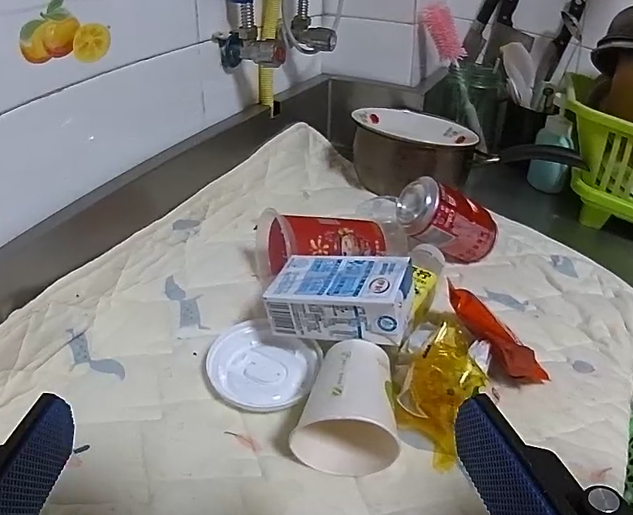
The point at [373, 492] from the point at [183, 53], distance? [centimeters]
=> approx. 47.0 cm
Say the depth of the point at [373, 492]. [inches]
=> approx. 12.1 in
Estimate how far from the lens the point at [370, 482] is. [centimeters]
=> approx. 31.4 cm
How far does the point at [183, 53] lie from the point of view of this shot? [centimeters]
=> approx. 48.1 cm
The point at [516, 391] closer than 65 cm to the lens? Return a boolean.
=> true
